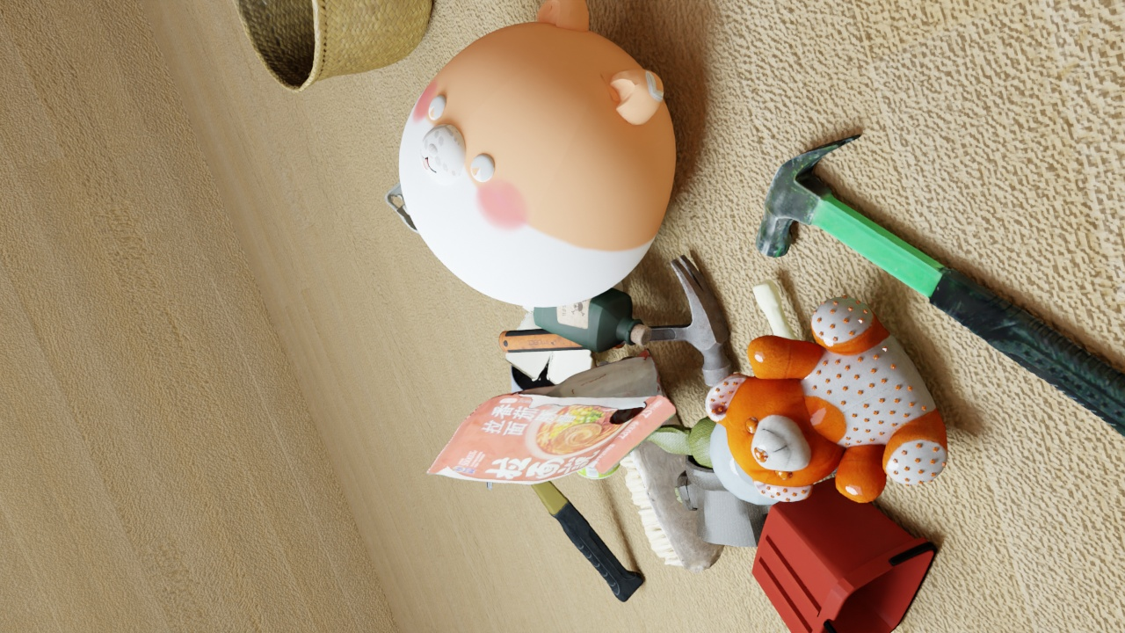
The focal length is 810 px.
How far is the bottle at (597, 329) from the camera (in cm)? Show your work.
Opposite edges: (536, 325), (631, 300)
Actual size across the line of sight ~ 10.6 cm
Size in the image = sqrt((631 - 536)**2 + (325 - 300)**2) = 98 px
Distance = focal length * actual size / size in the image = 810 * 10.6 / 98 = 87.6 cm
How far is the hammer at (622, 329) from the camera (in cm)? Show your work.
Opposite edges: (506, 354), (707, 282)
Actual size across the line of sight ~ 24.6 cm
Size in the image = sqrt((707 - 506)**2 + (354 - 282)**2) = 214 px
Distance = focal length * actual size / size in the image = 810 * 24.6 / 214 = 93.1 cm
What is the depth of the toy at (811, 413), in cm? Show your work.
Opposite edges: (738, 465), (916, 370)
Actual size across the line of sight ~ 17.0 cm
Size in the image = sqrt((916 - 738)**2 + (465 - 370)**2) = 202 px
Distance = focal length * actual size / size in the image = 810 * 17.0 / 202 = 68.2 cm
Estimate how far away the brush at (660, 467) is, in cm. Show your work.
Opposite edges: (626, 359), (704, 570)
Actual size across the line of sight ~ 27.0 cm
Size in the image = sqrt((704 - 626)**2 + (570 - 359)**2) = 225 px
Distance = focal length * actual size / size in the image = 810 * 27.0 / 225 = 97.2 cm
